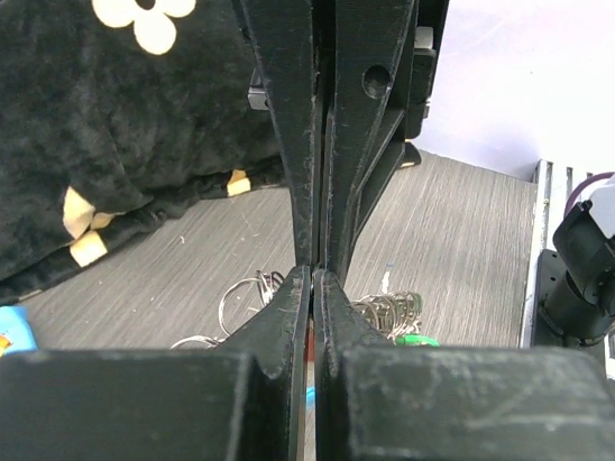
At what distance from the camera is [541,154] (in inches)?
27.21

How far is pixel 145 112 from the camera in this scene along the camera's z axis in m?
0.453

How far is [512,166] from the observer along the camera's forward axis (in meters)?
0.721

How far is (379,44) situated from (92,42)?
39.1 cm

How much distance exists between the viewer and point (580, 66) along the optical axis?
0.587m

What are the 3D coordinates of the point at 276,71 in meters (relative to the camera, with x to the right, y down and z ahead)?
(-0.009, -0.048, 0.133)

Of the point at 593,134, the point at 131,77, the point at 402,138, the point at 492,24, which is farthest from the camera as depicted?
the point at 593,134

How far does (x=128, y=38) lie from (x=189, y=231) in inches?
8.80

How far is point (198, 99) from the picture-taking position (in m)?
0.478

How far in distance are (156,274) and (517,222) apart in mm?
467

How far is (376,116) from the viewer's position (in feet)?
0.440

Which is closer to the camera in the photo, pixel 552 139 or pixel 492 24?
pixel 492 24

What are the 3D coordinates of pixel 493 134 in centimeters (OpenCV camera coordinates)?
(29.9, -15.5, 69.8)

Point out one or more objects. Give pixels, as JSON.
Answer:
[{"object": "rings", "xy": [387, 310]}]

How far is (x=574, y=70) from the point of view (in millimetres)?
594

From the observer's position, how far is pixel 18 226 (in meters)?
0.431

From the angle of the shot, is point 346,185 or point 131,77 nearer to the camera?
point 346,185

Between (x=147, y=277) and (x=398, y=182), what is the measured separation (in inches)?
14.27
